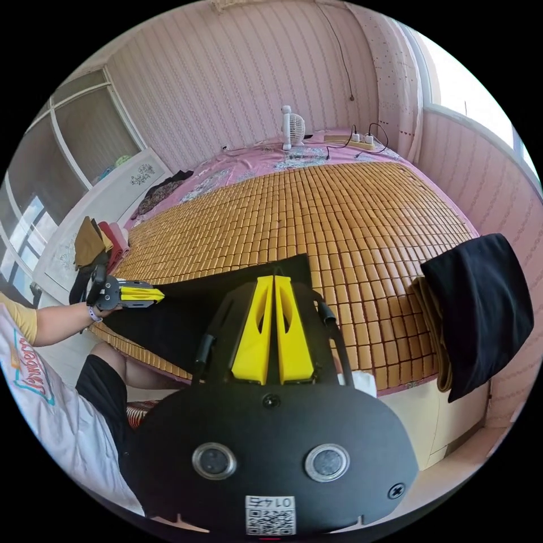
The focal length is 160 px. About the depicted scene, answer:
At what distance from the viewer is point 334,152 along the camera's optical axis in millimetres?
623

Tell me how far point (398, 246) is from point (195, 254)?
52.3 cm

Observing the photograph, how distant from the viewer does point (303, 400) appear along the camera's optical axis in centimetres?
4.3

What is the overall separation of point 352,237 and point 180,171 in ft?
5.240

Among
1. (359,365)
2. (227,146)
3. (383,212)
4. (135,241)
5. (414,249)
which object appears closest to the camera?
(359,365)

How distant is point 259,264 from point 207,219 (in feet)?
1.085

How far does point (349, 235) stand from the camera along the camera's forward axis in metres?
0.320

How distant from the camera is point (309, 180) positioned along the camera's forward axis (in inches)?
19.54

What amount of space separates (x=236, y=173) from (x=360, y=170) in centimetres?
59.9

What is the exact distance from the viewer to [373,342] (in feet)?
0.655

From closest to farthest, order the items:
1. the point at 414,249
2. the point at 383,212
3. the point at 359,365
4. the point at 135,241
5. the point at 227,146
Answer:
the point at 359,365, the point at 414,249, the point at 383,212, the point at 135,241, the point at 227,146

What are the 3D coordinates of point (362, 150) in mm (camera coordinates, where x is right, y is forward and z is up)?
(471, 591, 658)

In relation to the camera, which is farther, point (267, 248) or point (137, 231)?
point (137, 231)

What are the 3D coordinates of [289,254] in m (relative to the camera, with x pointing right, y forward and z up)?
(0.035, 0.333, 0.046)

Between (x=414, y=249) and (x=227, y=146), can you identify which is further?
(x=227, y=146)

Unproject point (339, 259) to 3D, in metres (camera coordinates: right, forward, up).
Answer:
(0.131, 0.296, 0.032)

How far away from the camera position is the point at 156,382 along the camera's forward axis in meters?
0.482

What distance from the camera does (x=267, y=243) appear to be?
371mm

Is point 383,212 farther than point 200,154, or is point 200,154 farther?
point 200,154

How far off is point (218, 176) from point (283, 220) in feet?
2.275

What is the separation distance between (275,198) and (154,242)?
1.777 feet

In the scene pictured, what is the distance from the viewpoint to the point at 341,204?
38.4cm

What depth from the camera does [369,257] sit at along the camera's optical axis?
27.7cm
